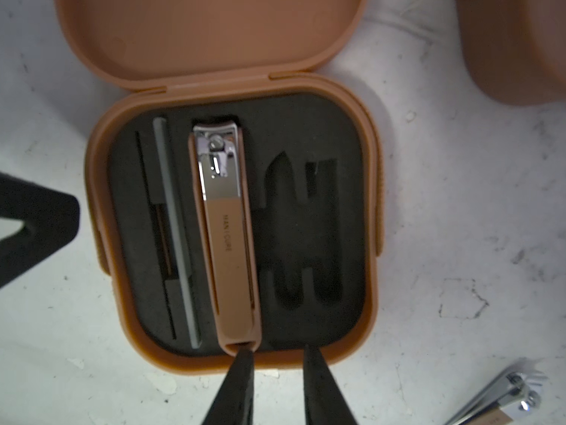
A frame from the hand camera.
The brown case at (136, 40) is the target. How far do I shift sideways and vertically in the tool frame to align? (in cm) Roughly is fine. Left: 5 cm and up: 10 cm.
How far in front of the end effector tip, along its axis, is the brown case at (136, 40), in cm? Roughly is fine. 5 cm.
